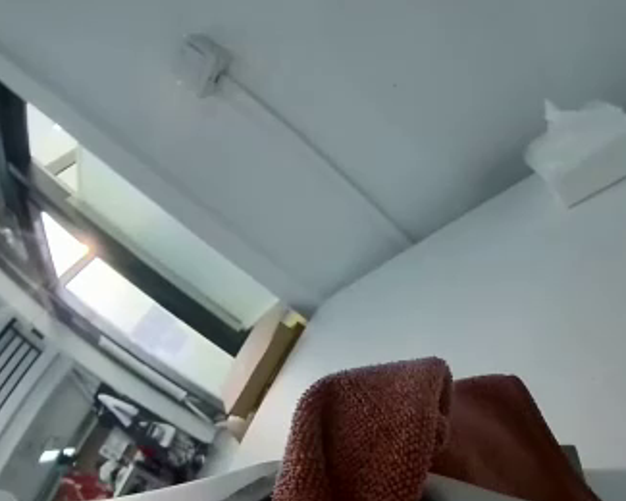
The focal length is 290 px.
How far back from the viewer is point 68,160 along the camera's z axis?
1.547 m

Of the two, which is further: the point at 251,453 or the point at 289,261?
the point at 289,261

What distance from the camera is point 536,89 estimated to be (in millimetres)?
327

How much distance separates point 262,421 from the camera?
477mm

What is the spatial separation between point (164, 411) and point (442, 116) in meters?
3.903

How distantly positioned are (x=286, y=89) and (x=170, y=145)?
0.949ft

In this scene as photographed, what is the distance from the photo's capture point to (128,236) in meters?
1.463

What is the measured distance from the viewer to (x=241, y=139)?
543mm

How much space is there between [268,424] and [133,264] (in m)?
1.386

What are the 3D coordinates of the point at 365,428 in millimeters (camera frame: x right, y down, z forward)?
(14, 47, 67)

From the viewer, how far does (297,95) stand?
1.532 feet

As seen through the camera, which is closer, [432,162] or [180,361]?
[432,162]

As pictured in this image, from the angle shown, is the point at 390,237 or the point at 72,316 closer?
the point at 390,237

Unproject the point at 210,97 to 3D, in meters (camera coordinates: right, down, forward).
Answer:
(-0.183, -0.285, 0.514)

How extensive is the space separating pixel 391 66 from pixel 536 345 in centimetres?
40.0

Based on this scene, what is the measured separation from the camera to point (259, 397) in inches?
23.89

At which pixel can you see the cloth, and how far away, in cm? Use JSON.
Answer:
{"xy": [353, 463], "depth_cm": 6.3}

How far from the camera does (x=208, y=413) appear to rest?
3.006 meters

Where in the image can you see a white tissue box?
(586,147)
